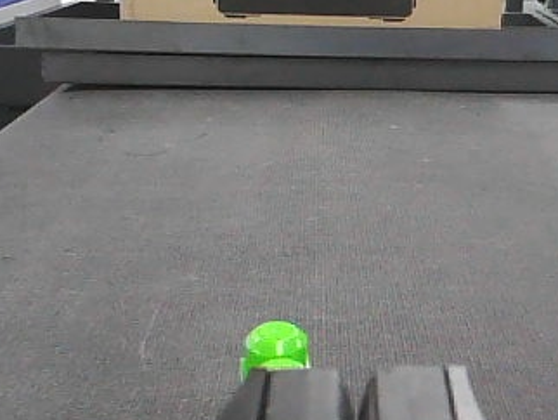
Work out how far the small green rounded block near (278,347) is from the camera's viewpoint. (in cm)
Approx. 36.5cm.

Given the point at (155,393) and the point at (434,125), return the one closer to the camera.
The point at (155,393).

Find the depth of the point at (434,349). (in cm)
Approx. 45.2cm.

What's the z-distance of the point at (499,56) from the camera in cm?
Approx. 99.8cm.

